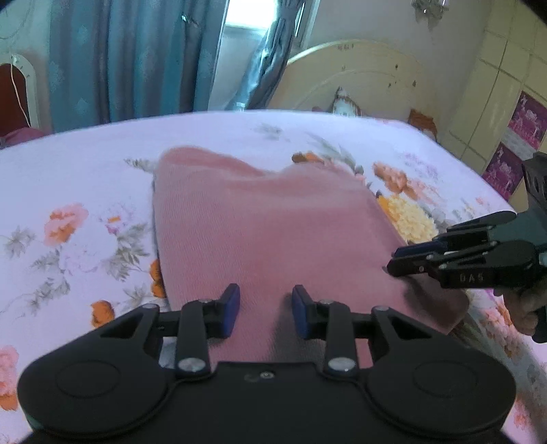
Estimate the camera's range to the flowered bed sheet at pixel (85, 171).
26.5 cm
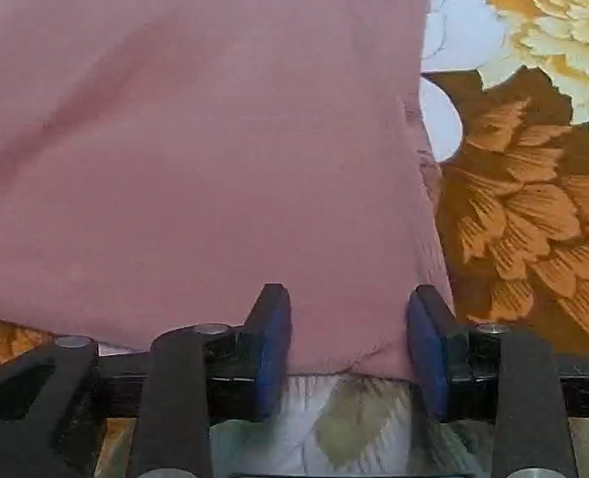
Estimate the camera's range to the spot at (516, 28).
23.8 cm
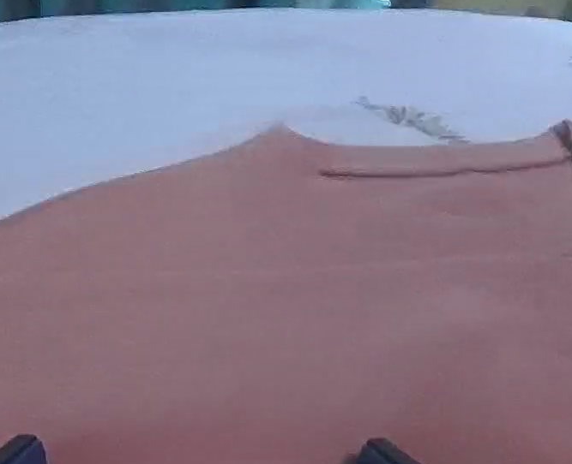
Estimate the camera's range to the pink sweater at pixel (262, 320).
18.6 cm
